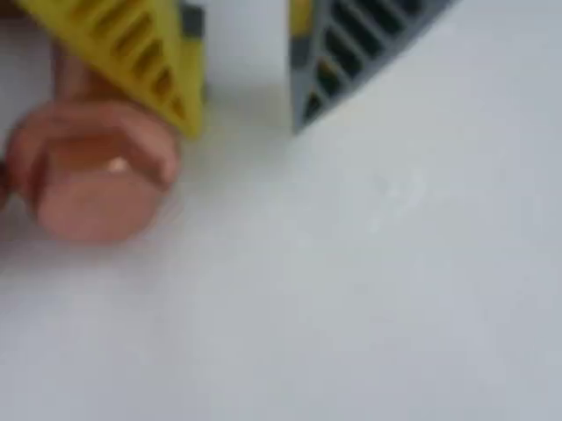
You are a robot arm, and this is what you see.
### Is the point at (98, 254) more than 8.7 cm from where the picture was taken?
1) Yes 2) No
1

